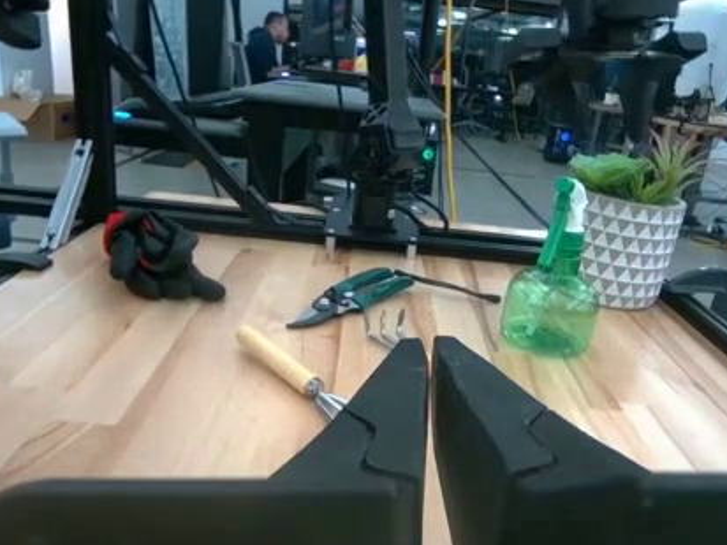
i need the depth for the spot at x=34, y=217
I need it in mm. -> Approx. 766 mm
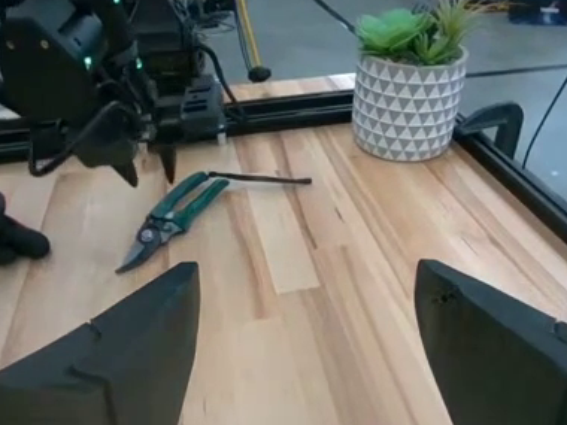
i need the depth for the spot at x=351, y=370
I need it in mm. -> Approx. 372 mm
